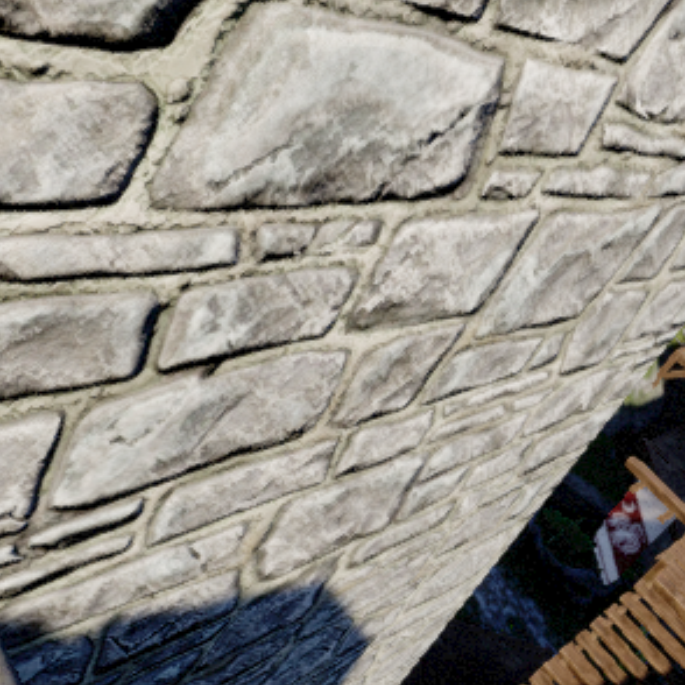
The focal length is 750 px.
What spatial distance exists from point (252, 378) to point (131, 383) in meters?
0.37

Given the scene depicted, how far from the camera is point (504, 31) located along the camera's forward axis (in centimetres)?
168

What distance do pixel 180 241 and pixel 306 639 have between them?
9.93 ft

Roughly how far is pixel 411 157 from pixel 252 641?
256 centimetres

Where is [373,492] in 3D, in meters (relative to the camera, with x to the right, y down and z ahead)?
(0.14, 0.63, 3.14)

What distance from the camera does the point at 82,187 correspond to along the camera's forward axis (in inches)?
51.9

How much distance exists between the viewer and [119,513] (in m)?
2.09

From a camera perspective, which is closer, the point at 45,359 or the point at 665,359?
the point at 45,359

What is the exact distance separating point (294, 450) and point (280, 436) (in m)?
0.14

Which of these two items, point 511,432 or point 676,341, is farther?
point 676,341

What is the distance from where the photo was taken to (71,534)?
202cm

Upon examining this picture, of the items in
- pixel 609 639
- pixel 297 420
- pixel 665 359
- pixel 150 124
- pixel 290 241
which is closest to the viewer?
pixel 150 124

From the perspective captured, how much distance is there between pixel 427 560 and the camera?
14.4ft

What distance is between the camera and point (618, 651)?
13.1 m

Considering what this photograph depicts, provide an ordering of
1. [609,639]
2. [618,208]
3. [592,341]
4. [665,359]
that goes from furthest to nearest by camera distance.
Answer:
[665,359] > [609,639] > [592,341] > [618,208]

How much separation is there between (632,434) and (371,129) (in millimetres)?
35339

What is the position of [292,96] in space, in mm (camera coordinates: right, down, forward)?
(-93, -478, 1451)

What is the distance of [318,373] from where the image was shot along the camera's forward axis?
7.26 ft

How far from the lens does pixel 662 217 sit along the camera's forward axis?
3014mm

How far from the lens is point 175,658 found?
305 cm

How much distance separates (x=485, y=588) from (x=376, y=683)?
20.5 metres

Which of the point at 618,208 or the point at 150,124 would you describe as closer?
the point at 150,124

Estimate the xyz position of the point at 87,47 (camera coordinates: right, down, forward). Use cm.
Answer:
(-39, -45, 116)
